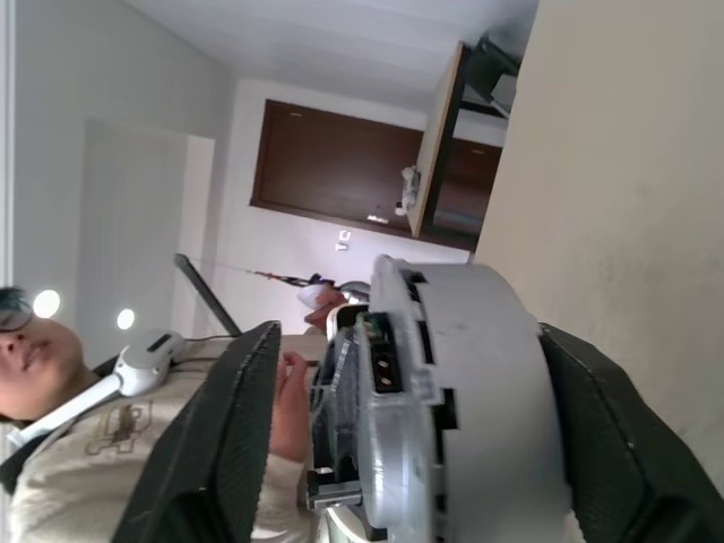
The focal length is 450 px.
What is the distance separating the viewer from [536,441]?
80 mm

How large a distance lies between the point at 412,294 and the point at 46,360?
0.838 meters

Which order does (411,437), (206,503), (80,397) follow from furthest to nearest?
(80,397)
(411,437)
(206,503)

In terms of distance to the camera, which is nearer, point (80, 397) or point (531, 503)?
point (531, 503)

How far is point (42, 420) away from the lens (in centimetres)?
70.3

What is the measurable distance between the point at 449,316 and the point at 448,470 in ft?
0.093

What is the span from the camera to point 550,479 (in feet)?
0.263

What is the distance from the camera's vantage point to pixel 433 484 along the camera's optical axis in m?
0.077

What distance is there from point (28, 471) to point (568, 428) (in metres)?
0.764

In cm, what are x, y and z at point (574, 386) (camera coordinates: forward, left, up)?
(8.1, -3.9, -2.1)

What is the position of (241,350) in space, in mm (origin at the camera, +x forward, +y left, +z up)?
(92, 24, -17)

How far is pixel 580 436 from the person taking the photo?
0.078m

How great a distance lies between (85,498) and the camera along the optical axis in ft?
1.905

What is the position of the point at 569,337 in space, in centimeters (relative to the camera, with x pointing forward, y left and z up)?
(9.0, -4.3, -1.4)

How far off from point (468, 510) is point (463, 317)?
0.115 feet

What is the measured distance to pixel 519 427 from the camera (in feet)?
0.264

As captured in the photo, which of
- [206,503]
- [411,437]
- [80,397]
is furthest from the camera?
[80,397]

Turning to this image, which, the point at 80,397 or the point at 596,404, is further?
the point at 80,397

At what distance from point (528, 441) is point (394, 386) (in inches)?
1.10

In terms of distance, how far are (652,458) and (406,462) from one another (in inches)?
1.75

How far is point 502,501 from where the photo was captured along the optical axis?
7.8 cm

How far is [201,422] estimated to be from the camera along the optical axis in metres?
0.073

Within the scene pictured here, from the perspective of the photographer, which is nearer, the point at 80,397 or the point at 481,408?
the point at 481,408
